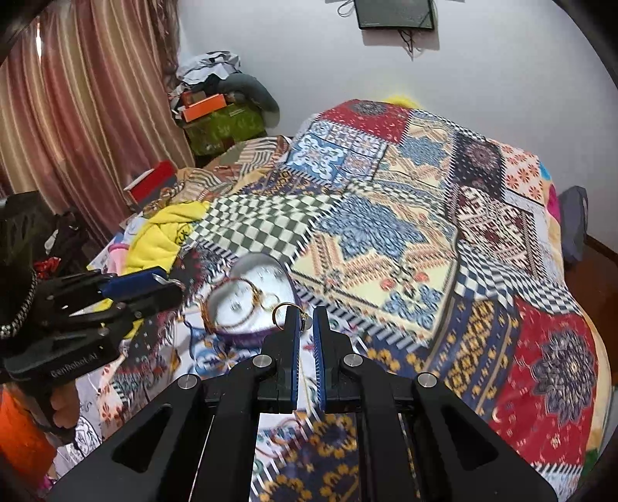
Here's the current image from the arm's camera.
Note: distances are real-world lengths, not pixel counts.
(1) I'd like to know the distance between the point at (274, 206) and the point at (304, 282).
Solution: Roughly 13.3 centimeters in a straight line.
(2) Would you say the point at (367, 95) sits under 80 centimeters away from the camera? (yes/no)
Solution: No
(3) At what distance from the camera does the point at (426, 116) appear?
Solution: The point at (426, 116) sits about 53.4 centimeters away.
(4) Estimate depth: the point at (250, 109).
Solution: The camera is 143.0 centimeters from the point at (250, 109).
